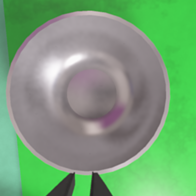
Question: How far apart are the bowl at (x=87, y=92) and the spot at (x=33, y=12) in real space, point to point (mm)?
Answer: 98

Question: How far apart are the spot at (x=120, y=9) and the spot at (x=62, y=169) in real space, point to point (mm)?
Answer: 160

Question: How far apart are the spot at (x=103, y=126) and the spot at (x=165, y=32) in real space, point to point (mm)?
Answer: 114

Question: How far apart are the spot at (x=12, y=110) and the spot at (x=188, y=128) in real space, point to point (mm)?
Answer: 168

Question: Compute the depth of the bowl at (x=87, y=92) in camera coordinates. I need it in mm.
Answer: 190

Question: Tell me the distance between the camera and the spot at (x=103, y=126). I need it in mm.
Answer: 189

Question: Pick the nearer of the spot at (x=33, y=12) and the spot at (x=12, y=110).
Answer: spot at (x=12, y=110)

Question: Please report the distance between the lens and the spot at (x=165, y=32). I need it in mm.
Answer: 189

